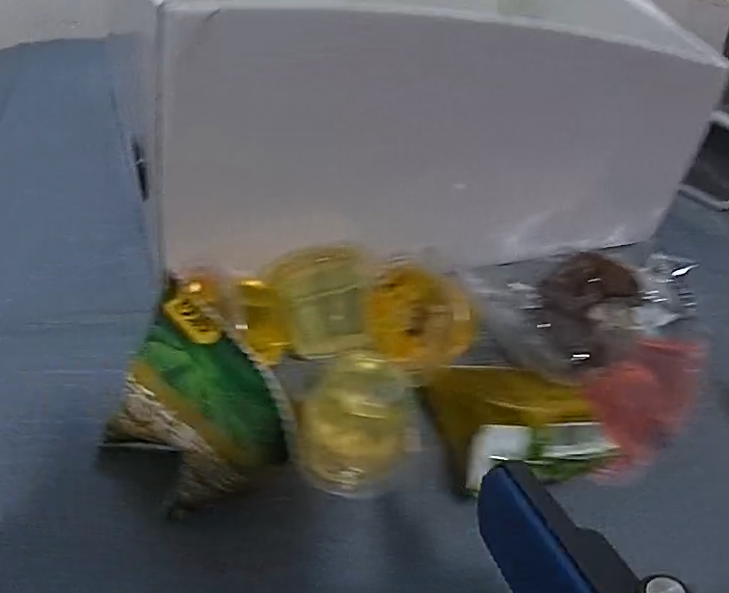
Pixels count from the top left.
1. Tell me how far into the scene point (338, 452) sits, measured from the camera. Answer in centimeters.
Estimated at 18.1 cm.
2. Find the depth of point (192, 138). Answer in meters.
It's roughly 0.167 m from the lens.
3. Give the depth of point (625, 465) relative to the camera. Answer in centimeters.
Roughly 21.0 cm from the viewpoint.
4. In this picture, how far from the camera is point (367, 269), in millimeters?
It's about 213 mm away.
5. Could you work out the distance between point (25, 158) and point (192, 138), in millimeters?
approx 165 mm
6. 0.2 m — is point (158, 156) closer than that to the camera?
yep
